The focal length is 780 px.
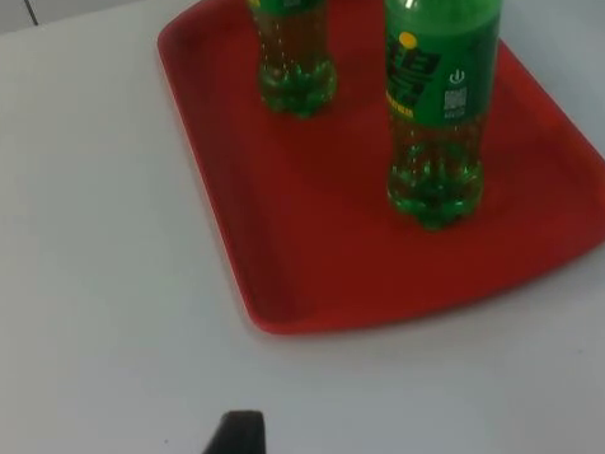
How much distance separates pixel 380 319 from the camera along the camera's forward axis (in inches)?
18.15

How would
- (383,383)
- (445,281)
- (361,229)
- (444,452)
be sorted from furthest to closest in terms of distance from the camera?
1. (361,229)
2. (445,281)
3. (383,383)
4. (444,452)

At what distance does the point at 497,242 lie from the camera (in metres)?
0.504

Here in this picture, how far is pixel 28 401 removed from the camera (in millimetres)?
459

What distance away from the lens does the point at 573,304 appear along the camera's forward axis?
472mm

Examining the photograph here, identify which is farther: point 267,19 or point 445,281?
point 267,19

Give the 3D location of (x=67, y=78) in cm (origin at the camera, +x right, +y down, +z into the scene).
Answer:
(-19.9, -12.6, 66.4)

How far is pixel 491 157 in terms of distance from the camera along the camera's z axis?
554 millimetres

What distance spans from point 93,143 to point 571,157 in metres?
0.353

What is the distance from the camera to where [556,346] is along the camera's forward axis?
0.454 metres

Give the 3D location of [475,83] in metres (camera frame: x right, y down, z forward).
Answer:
(0.094, -0.077, 0.427)

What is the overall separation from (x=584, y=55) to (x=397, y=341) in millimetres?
303

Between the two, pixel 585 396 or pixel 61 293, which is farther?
pixel 61 293

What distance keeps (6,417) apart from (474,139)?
0.322 metres

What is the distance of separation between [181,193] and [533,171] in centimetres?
24.7

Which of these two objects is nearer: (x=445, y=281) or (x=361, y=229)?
(x=445, y=281)

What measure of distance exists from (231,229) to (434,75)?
176 millimetres

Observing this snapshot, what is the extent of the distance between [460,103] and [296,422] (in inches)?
7.85

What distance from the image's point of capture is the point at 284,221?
53.1cm

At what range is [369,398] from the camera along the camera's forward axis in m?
0.442

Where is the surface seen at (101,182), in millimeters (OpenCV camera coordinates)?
(-149, -33, 576)

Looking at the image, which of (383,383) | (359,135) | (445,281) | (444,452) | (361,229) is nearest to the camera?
(444,452)

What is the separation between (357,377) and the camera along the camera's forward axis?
1.481 ft
